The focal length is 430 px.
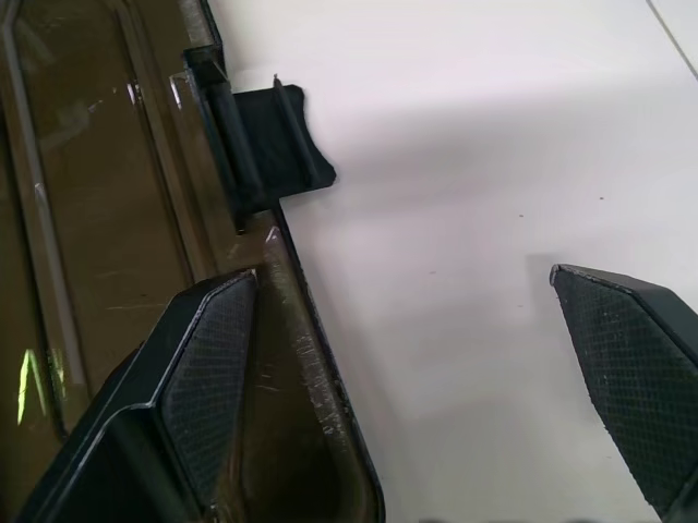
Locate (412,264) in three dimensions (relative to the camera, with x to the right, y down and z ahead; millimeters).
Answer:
(19, 1, 116)

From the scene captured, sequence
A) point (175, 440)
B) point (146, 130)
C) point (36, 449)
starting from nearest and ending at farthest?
point (175, 440) → point (36, 449) → point (146, 130)

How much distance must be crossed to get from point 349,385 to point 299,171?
5.7cm

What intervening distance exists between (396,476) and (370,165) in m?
0.08

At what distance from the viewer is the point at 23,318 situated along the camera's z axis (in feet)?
0.31

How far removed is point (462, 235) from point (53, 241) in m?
0.10

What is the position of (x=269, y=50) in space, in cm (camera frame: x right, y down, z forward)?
(-2.3, -6.5, 13.2)

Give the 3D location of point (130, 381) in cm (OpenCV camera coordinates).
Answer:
(-3.0, 1.7, 6.0)

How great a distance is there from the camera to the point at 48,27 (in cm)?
12.1

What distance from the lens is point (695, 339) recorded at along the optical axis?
6.4cm

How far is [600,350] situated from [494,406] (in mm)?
31

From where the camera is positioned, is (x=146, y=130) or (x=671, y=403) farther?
(x=146, y=130)

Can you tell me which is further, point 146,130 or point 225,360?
point 146,130

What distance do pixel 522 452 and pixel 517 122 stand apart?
0.323 feet

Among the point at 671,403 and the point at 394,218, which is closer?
the point at 671,403

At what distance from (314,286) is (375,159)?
43mm

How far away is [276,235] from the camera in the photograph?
0.11 meters

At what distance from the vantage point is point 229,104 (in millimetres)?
111

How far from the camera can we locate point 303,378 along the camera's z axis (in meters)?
0.10

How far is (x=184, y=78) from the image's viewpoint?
0.12m

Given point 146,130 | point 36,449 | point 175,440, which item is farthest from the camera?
point 146,130

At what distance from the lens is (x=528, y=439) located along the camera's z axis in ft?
0.34

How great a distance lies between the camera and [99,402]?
0.191 ft
